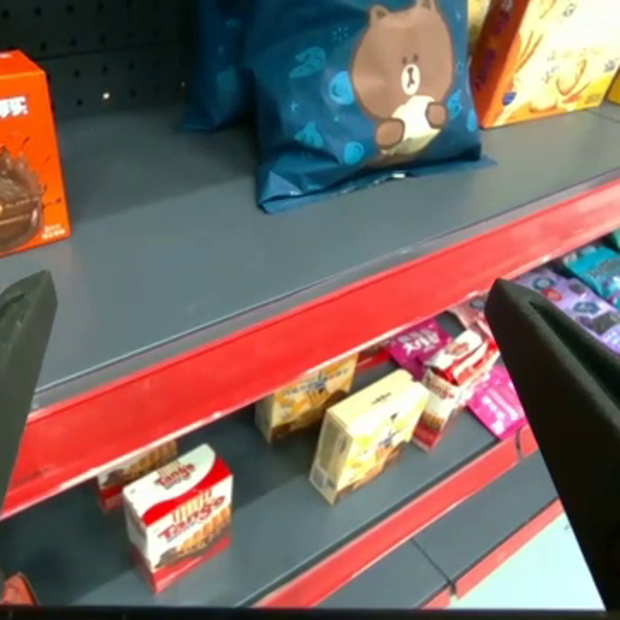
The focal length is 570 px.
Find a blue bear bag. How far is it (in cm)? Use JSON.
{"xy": [353, 61], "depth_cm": 37.4}
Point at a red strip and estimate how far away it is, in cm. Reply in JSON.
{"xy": [334, 570], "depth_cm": 65.6}
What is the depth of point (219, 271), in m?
0.337
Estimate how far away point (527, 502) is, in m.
1.098
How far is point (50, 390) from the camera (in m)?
0.260
